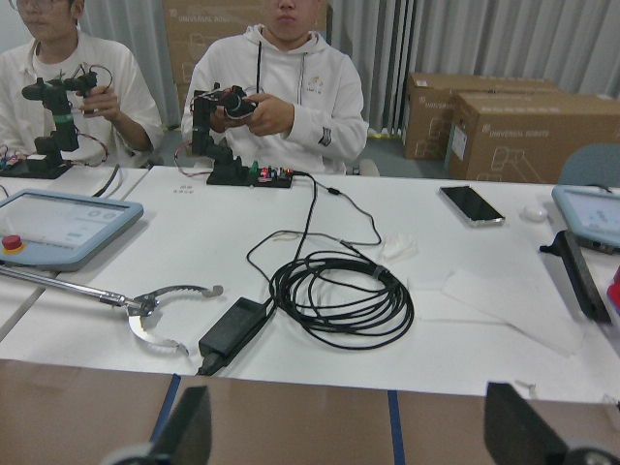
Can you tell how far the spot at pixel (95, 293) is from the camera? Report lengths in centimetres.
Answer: 68.4 centimetres
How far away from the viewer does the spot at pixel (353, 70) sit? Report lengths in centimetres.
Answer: 142.7 centimetres
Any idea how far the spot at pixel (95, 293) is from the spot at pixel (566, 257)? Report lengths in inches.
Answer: 30.8 inches
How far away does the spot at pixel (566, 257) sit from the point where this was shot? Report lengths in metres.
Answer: 0.788 metres
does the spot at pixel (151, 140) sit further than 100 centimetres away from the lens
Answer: yes
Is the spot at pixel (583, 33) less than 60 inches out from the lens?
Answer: no
